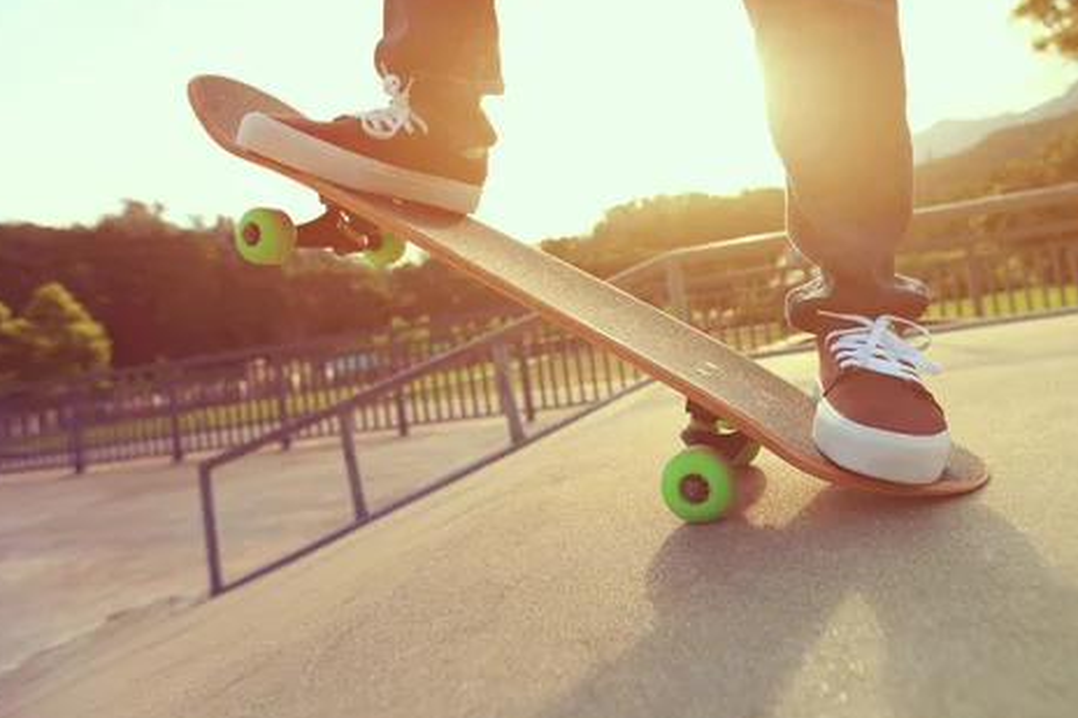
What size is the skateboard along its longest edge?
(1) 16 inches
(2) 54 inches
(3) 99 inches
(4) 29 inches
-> (4)
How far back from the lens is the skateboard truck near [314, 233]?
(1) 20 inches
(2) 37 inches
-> (2)
